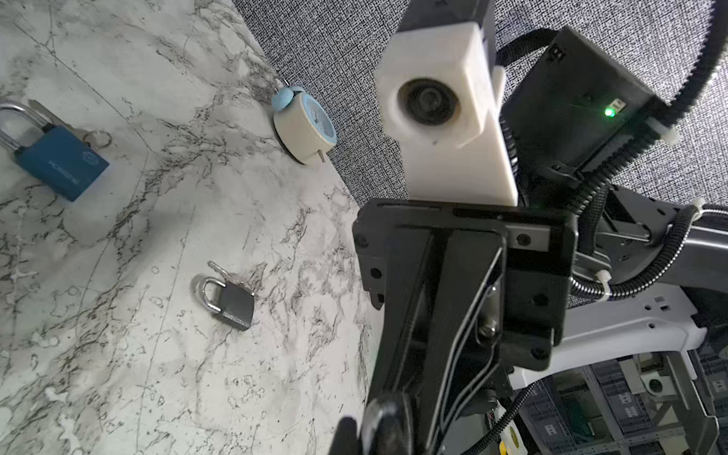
Relative to the camera, is the point at [320, 425] farther off than the point at [441, 233]? Reply YES or NO.
=> YES
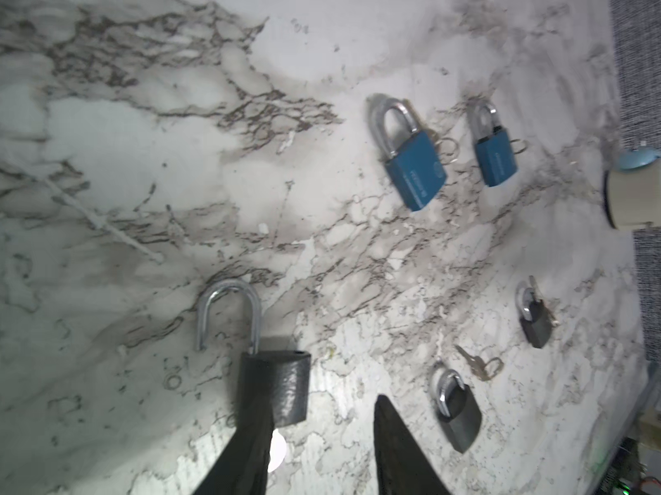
Relative to the camera, is the point at [510, 208] farther off than the point at [31, 425]? Reply YES or NO.
=> YES
